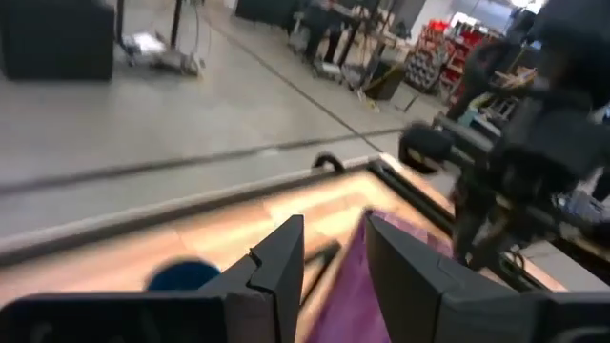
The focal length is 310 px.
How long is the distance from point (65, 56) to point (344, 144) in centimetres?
224.5

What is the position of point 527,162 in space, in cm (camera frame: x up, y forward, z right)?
(0.9, 22.3, 16.1)

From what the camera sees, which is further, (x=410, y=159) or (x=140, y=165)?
(x=140, y=165)

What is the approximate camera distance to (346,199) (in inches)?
28.16

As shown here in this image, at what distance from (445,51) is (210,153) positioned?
13.336ft

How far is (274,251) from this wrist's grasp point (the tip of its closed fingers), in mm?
38

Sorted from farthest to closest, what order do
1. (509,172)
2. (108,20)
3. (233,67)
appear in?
1. (233,67)
2. (108,20)
3. (509,172)

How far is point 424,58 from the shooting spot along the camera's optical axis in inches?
185.30

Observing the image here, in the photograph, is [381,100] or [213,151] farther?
[381,100]

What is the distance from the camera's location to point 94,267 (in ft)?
1.245

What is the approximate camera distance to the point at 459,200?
25.3 centimetres

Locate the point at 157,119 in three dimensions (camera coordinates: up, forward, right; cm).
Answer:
(39.4, 218.3, -106.7)

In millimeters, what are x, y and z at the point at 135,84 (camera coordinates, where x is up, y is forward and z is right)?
(732, 2469, -1387)

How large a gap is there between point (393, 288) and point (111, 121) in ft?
7.604

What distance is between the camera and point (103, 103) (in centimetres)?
210.1

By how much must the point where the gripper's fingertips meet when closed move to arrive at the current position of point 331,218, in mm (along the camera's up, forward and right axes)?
(-71, 529, 38)

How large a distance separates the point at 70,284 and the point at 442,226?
73.9 cm

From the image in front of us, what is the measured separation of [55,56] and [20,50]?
6.59 inches

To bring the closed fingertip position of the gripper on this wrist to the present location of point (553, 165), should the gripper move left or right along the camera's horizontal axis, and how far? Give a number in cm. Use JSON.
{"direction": "right", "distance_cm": 15.5}

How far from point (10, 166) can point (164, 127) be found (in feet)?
2.826

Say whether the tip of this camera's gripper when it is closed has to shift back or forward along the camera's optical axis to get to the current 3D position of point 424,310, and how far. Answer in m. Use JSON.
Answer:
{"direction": "back", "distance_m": 0.046}

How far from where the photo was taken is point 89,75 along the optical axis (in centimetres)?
218.9

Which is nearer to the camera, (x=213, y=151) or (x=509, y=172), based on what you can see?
(x=509, y=172)

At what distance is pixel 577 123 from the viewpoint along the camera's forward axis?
0.199m

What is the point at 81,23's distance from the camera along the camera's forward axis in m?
2.003

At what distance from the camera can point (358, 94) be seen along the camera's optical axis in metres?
4.629

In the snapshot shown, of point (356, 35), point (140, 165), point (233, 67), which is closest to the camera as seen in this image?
point (140, 165)
